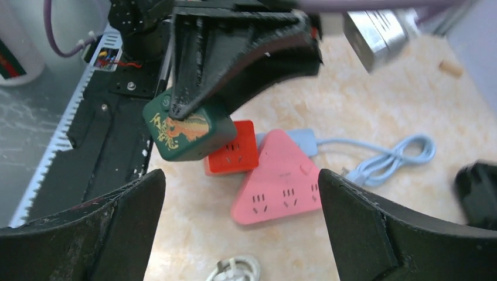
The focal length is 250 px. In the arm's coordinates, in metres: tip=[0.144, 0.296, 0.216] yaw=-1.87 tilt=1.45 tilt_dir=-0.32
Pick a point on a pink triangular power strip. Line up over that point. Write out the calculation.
Pink triangular power strip: at (280, 187)
Going straight down, the gripper lands at: (208, 246)
Error right in the image ≈ 0.083 m
Error up in the image ≈ 0.069 m
Image right, in the arm's axes = (cos(yaw), sin(yaw)) = (cos(-1.87), sin(-1.87)) = (-0.295, -0.956)
Image up, in the arm's axes = (-sin(yaw), cos(yaw)) = (0.956, -0.295)
Move = error right · image right + error up · image up = 0.083 · (-0.295, -0.956) + 0.069 · (0.956, -0.295) = (0.041, -0.100) m
Target = tip + move = (0.144, 0.296) + (0.041, -0.100) = (0.185, 0.196) m
Distance to move = √(0.041² + (-0.100)²) = 0.108 m
Already lined up (within 0.02 m)? 0.108 ≥ 0.02, so no
